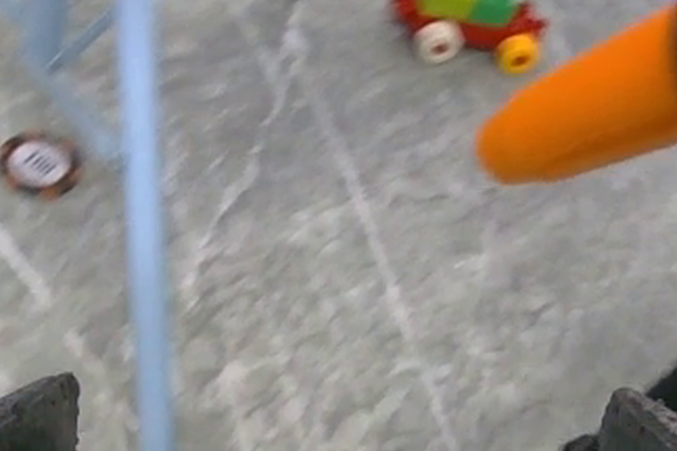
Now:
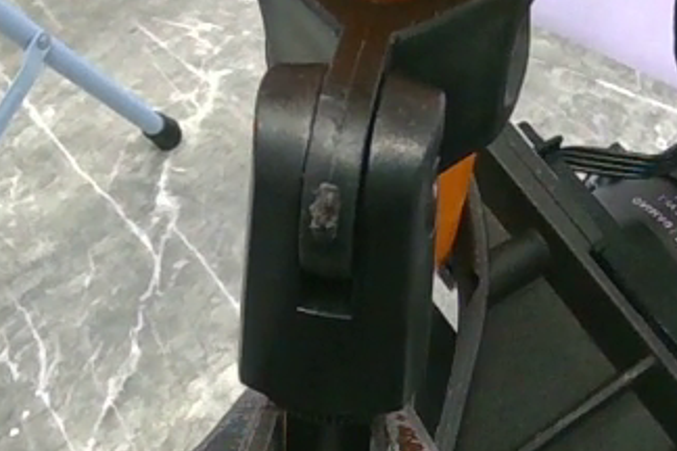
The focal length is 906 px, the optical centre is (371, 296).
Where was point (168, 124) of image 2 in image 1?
out of view
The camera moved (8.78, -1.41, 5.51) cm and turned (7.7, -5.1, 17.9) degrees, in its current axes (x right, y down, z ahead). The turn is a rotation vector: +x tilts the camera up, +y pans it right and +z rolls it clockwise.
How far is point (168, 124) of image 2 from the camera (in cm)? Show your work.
Match in image 1: out of view, so can't triangulate
Estimated depth ≈ 55.5 cm
